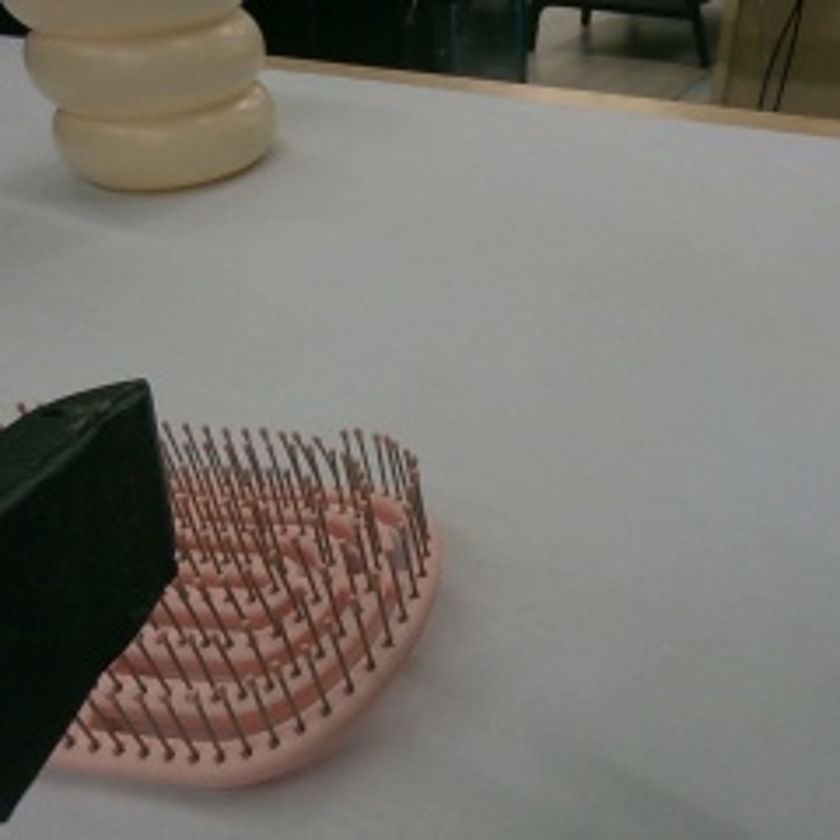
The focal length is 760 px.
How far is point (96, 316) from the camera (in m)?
0.263
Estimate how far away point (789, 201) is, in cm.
32.3
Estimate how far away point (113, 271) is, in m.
0.289
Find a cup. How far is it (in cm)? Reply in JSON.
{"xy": [152, 89], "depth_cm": 31.8}
